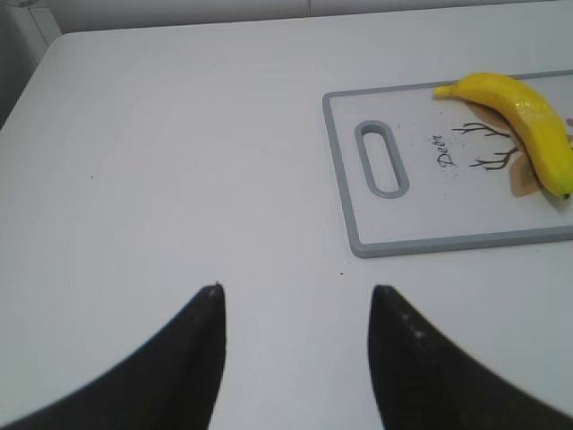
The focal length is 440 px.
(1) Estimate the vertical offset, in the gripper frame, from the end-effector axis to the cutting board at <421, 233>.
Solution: 9.4 cm down
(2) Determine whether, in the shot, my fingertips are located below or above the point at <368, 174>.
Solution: below
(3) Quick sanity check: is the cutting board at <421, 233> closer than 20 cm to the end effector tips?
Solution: no
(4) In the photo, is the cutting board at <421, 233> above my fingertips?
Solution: yes
